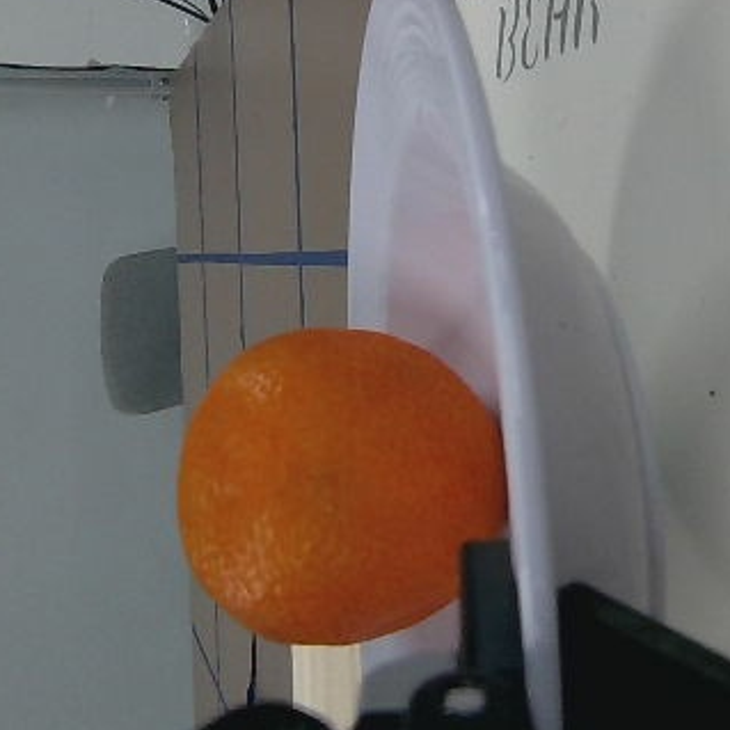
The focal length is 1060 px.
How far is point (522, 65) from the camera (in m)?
0.376
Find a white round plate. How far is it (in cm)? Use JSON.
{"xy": [456, 262], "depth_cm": 28.2}
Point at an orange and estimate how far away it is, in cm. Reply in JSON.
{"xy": [344, 456], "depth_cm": 21.4}
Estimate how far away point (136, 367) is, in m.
2.057
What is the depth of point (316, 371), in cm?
22.8
